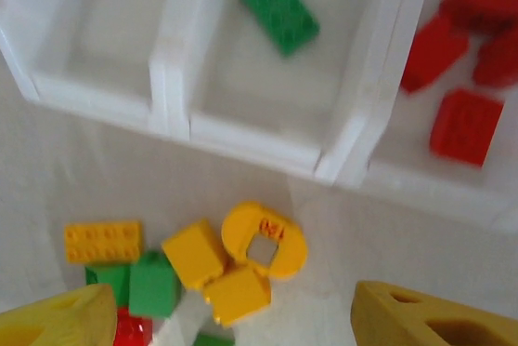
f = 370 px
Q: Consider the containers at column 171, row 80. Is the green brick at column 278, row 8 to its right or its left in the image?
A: right
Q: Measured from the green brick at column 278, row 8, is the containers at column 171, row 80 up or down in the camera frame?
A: down
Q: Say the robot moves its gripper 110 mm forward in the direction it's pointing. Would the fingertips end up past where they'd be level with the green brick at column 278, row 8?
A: no
